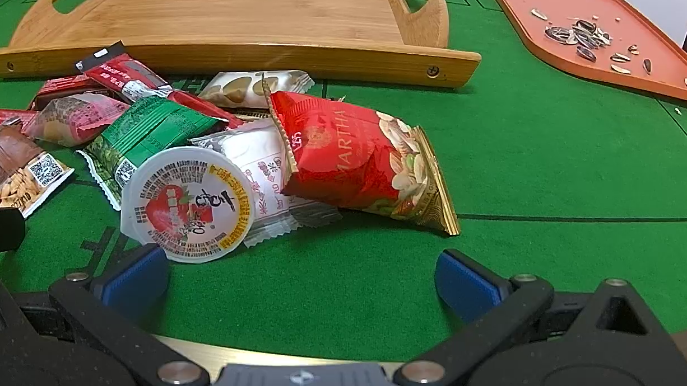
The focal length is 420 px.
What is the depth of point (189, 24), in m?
0.319
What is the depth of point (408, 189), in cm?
15.8
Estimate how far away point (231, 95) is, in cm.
21.8
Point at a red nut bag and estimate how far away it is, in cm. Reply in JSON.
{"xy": [359, 165], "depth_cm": 15.0}
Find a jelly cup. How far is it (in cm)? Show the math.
Position in the image: (188, 210)
Endpoints: (134, 172), (246, 235)
Size in pixels = sqrt((246 - 134)**2 + (235 - 172)**2) = 129 px
Actual size ~ 4.7 cm
Depth = focal length * actual size / size in pixels = 420 * 4.7 / 129 = 15.3 cm
